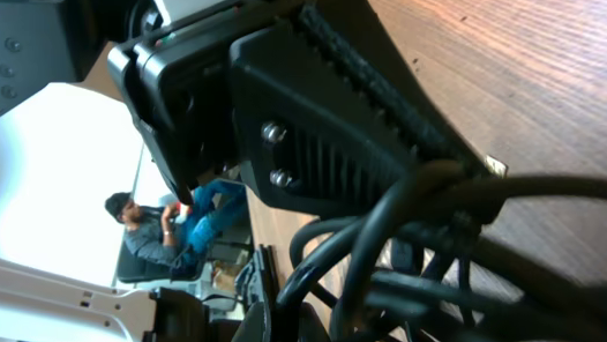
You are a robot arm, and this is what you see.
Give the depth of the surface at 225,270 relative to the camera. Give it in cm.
279.9
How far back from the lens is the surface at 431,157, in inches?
3.9
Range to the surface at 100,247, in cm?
271.5
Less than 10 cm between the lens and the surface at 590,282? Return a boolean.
False
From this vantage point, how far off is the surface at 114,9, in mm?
168
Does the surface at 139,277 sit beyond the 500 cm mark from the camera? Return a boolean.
False
